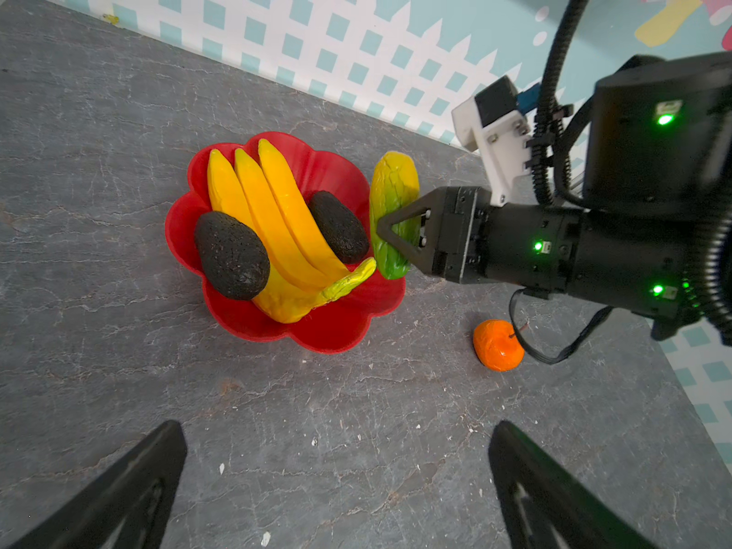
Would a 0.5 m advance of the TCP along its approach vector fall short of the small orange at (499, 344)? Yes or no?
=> No.
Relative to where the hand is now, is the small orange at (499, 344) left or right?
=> right
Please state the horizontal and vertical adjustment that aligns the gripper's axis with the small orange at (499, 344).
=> Right 0.206 m, down 0.164 m.
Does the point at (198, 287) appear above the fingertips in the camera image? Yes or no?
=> Yes.
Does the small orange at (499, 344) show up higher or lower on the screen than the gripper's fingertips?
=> Higher.
